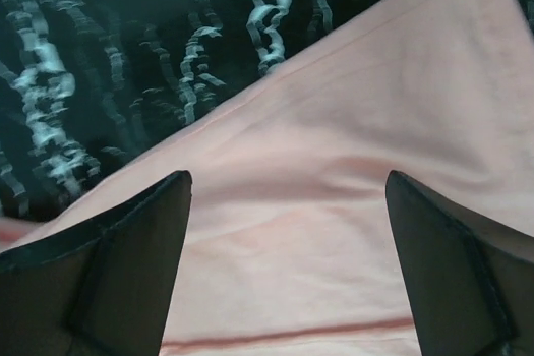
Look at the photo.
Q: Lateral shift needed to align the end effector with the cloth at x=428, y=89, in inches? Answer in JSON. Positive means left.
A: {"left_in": -3.7}
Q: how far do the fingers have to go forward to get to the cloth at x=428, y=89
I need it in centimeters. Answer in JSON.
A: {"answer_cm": 11.0}
